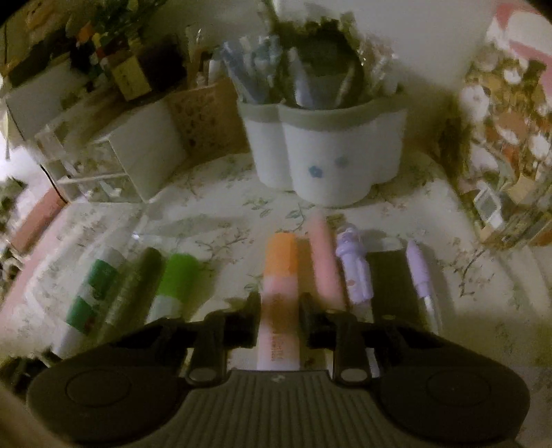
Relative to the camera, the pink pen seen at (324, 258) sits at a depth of 17.4 centimetres.
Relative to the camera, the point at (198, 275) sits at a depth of 19.8 centimetres.
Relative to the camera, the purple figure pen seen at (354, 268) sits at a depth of 16.1 centimetres.
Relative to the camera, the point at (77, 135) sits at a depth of 21.9 centimetres.
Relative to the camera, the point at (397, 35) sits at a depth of 18.8 centimetres.
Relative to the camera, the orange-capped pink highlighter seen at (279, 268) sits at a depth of 15.5 centimetres.
